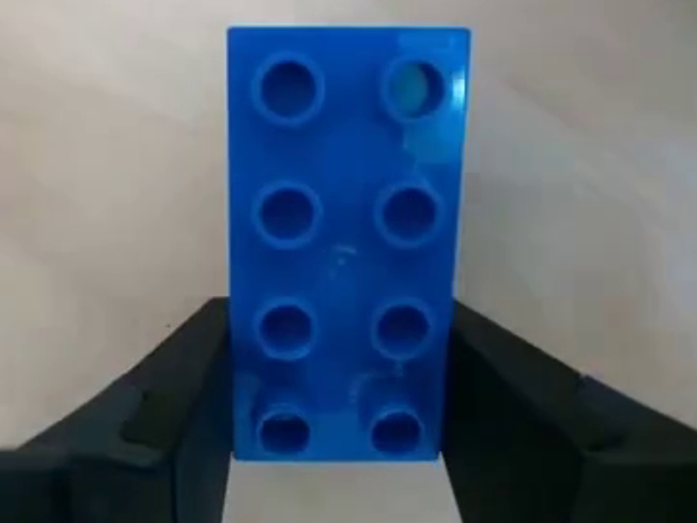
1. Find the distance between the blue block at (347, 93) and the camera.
8.1 centimeters
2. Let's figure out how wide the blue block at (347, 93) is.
3.1 centimeters
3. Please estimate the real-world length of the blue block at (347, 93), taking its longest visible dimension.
6.0 centimeters
